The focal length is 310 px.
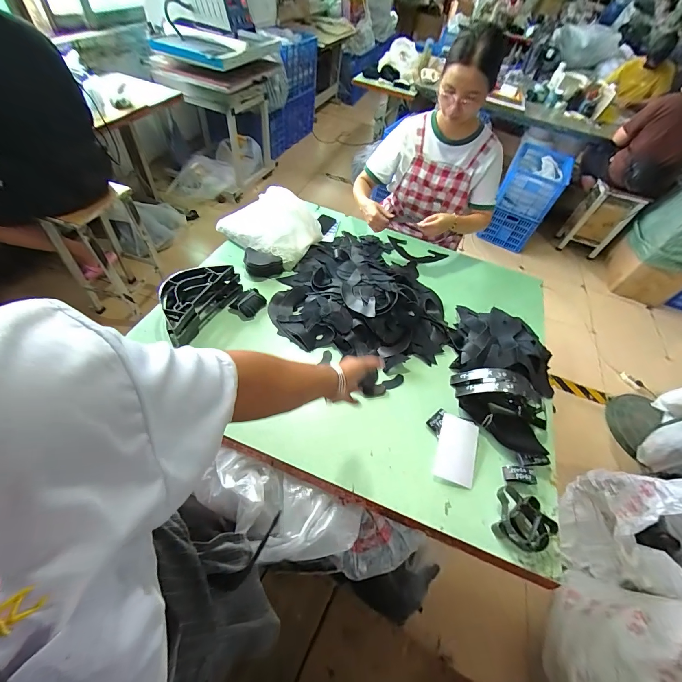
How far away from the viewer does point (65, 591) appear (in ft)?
0.420

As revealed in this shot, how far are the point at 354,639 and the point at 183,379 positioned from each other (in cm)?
126.7

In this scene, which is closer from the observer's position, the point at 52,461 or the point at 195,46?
the point at 52,461

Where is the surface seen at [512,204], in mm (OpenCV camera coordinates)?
(1270, -1005, 2321)

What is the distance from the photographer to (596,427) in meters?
1.671

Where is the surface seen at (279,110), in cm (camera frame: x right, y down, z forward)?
(-43.3, -161.7, 220.8)

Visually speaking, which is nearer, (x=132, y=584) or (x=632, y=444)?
(x=132, y=584)

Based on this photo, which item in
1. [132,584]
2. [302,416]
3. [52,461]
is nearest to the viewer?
[52,461]

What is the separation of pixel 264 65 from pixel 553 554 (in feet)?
7.441

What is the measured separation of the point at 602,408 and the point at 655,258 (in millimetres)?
1165

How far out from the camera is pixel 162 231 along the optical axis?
1838mm

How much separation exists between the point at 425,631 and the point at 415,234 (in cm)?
151.2

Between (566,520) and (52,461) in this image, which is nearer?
(52,461)

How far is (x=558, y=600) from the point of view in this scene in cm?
113.4

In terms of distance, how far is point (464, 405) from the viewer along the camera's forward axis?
85.3 cm

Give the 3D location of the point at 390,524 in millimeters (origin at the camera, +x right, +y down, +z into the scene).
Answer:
(121, 450, 769)

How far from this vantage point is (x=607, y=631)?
938 millimetres

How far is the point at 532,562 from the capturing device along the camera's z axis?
0.667 m

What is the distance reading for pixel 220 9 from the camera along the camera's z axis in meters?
1.309

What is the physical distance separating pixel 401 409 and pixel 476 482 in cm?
23.9

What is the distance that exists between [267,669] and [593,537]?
50.58 inches

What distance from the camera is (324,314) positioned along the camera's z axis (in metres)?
0.938

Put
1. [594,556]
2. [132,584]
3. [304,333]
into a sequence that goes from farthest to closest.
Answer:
1. [594,556]
2. [304,333]
3. [132,584]
